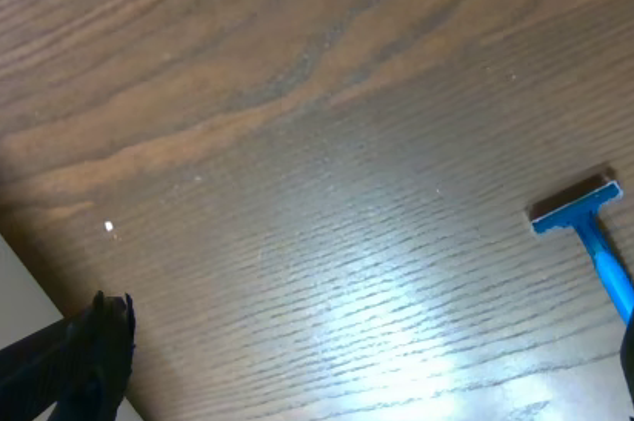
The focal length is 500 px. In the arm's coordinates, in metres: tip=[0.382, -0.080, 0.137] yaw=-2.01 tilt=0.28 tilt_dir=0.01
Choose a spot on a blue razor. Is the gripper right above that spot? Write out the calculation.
Blue razor: at (570, 209)
Spot straight below the gripper: (414, 177)
Gap right in the picture ≈ 0.071 m
Gap up in the picture ≈ -0.012 m
Picture right, in the arm's axes = (cos(yaw), sin(yaw)) = (cos(-2.01), sin(-2.01)) = (-0.425, -0.905)
Picture up, in the arm's axes = (-sin(yaw), cos(yaw)) = (0.905, -0.425)
Move = gap right × picture right + gap up × picture up = 0.071 × (-0.425, -0.905) + (-0.012) × (0.905, -0.425) = (-0.041, -0.059) m
New position = tip + move = (0.382, -0.080) + (-0.041, -0.059) = (0.341, -0.139) m
Length of the move = √((-0.041)² + (-0.059)²) = 0.072 m
Lined up (within 0.02 m)? 0.072 ≥ 0.02, so no
